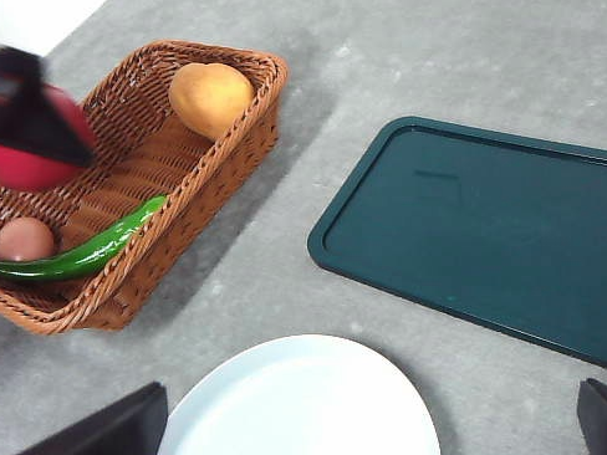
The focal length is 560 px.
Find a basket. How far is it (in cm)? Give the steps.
Pixel: (231, 136)
Edge pixels: (7, 317), (229, 48)
Size in the image = √((229 − 7)² + (317 − 48)²) = 349 px
Physical size ≈ 29.7 cm
Distance from the camera = focal length × physical size ÷ size in the image = 560 × 29.7 ÷ 349 = 47.7 cm
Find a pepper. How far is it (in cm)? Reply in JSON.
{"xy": [77, 257], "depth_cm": 44.0}
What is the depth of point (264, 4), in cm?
67.6
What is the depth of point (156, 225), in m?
0.41
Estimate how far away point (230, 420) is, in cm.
36.3
